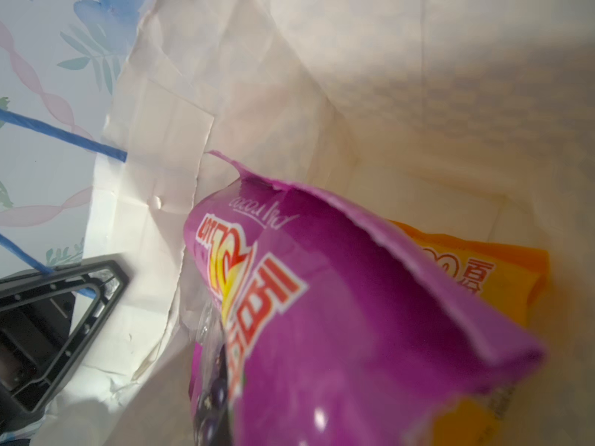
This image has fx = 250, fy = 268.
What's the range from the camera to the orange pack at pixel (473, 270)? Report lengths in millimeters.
189 mm
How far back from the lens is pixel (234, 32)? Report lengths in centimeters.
13.0 cm
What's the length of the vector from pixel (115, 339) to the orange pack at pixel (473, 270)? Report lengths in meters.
0.235 m
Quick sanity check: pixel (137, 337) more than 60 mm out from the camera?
yes
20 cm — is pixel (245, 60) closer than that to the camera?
yes
